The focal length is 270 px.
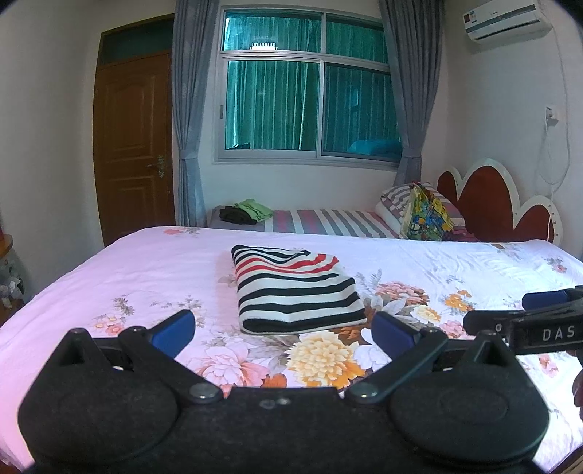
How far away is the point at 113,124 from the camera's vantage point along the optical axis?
5.791 feet

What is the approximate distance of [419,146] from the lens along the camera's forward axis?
2.01 m

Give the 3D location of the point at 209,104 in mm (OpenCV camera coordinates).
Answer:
(-623, -1126, 1845)

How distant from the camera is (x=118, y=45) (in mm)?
1527

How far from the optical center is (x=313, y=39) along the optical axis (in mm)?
1765

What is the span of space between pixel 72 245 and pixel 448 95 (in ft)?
11.83

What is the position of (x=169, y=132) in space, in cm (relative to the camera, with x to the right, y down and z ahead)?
(-94.9, -90.9, 185.8)

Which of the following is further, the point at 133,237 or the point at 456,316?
the point at 133,237

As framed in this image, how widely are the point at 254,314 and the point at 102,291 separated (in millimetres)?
369

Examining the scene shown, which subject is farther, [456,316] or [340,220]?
[340,220]

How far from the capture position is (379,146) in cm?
213.2

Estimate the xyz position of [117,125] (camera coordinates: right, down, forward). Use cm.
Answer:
(-145.5, -103.2, 176.9)

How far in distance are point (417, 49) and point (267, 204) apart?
1.95 meters

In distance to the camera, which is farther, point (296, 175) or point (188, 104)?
point (296, 175)

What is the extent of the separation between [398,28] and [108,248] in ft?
8.43

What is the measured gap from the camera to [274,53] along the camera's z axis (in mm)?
1781

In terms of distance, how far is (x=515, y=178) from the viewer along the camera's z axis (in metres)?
1.22

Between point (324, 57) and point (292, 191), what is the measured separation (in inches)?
47.48

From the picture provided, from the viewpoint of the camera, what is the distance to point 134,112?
1755 mm

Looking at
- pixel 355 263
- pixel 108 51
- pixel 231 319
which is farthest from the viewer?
pixel 108 51

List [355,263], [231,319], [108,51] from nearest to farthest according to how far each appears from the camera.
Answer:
1. [231,319]
2. [355,263]
3. [108,51]

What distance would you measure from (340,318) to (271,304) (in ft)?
0.34

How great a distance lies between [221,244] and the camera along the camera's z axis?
28.94 inches
